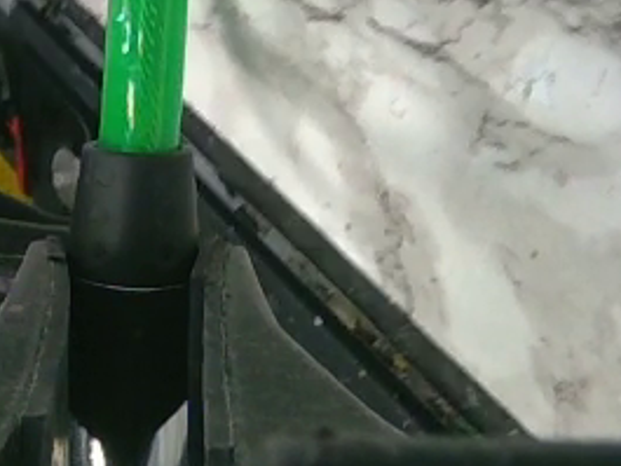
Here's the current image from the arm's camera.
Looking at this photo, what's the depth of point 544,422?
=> roughly 26.7 centimeters
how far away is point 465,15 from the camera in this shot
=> roughly 25.5 centimeters
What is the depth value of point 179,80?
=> roughly 13.4 centimeters
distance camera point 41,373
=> roughly 9.2 centimeters
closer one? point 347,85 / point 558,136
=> point 558,136
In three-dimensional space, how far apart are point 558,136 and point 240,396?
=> roughly 17.6 centimeters
